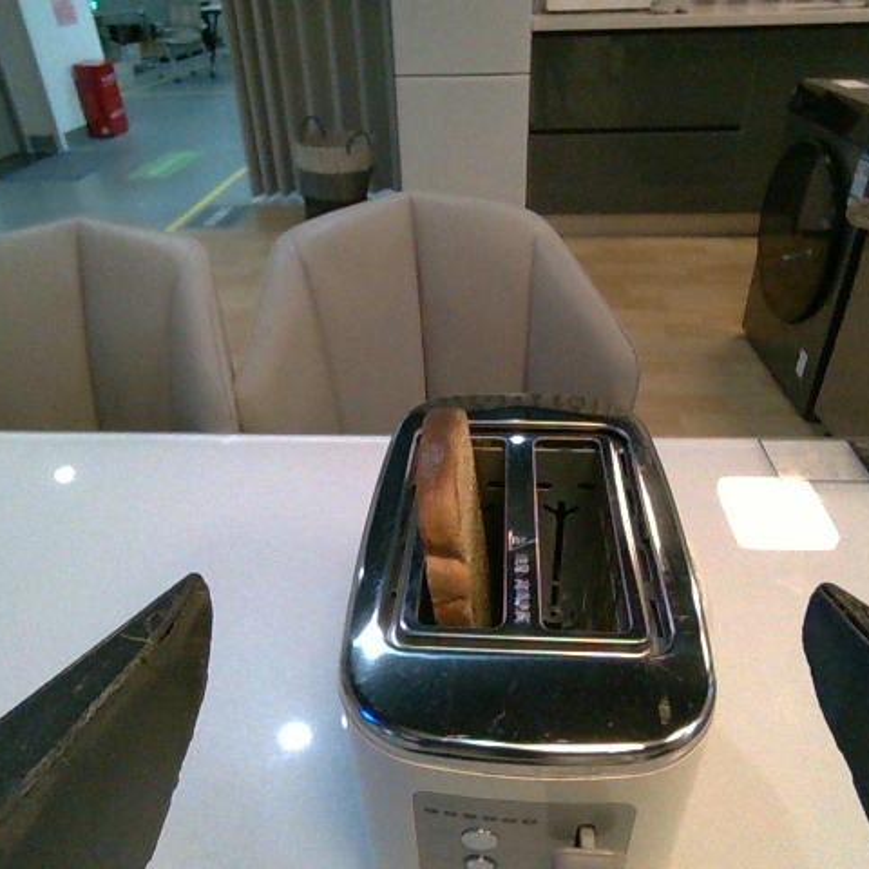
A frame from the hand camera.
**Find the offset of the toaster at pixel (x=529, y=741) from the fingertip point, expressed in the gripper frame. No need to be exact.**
My fingers reach the toaster once I move 1 in right, 6 in down and 4 in forward.

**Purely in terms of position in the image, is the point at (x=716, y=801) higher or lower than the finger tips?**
The point at (x=716, y=801) is lower in the image.

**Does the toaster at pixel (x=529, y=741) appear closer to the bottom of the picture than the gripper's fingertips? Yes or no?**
Yes.

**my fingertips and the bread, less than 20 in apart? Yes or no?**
Yes

